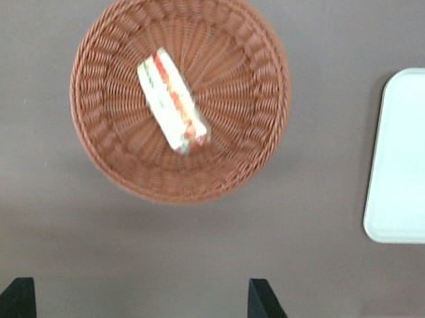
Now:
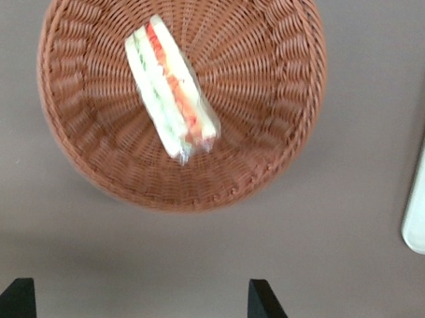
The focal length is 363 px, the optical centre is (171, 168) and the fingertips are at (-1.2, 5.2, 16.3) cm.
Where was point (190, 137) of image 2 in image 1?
[187, 135]
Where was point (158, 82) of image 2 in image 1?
[163, 96]
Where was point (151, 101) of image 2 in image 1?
[158, 109]
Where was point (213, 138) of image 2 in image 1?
[205, 136]
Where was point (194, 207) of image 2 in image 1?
[190, 198]
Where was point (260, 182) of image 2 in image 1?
[242, 177]
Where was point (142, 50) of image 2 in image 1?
[150, 73]
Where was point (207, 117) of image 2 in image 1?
[200, 122]
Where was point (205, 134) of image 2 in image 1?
[198, 133]
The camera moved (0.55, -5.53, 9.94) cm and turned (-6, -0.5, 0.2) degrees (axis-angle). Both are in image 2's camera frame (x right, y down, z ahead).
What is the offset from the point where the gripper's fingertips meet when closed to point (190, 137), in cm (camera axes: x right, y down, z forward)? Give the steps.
Same point in image 1: (187, 135)
Lens distortion: small
With the camera's turn undone = (187, 135) rotated by (6, 0.5, -0.2) degrees = (190, 96)
Shift in y = 96 - 137 = -41 px
Pixels from centre = 96 - 168 = -72 px
Depth = (focal length × move down - pixels from centre × move ahead) / shift = (363 × (-5.53) - (-72) × 9.94) / (-41) = (-2007.39 - (-715.68)) / (-41) = -1291.71 / (-41) = 31.5 cm
Right of the camera = (x - centre x) × depth / focal length = (190 - 171) × 31.5 / 363 = 1.6 cm
Down from the camera = (y - centre y) × depth / focal length = (137 - 168) × 31.5 / 363 = -2.7 cm
Offset = (right, down, depth) - fingertips = (1.6, -2.7, 31.5) - (-1.2, 5.2, 16.3) = (2.8, -7.9, 15.2) cm
Would the fingertips close on that exact spot? no
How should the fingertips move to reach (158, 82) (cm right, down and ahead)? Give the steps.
Same point in image 1: (163, 96)
Lens distortion: small
With the camera's turn undone = (163, 96) rotated by (6, 0.5, -0.2) degrees = (166, 56)
Shift in y = 56 - 82 = -26 px
Pixels from centre = 56 - 168 = -112 px
Depth = (focal length × move down - pixels from centre × move ahead) / shift = (363 × (-5.53) - (-112) × 9.94) / (-26) = (-2007.39 - (-1113.28)) / (-26) = -894.11 / (-26) = 34.4 cm
Right of the camera = (x - centre x) × depth / focal length = (158 - 171) × 34.4 / 363 = -1.2 cm
Down from the camera = (y - centre y) × depth / focal length = (82 - 168) × 34.4 / 363 = -8.1 cm
Offset = (right, down, depth) - fingertips = (-1.2, -8.1, 34.4) - (-1.2, 5.2, 16.3) = (0.0, -13.3, 18.1) cm
Would the fingertips close on that exact spot? no
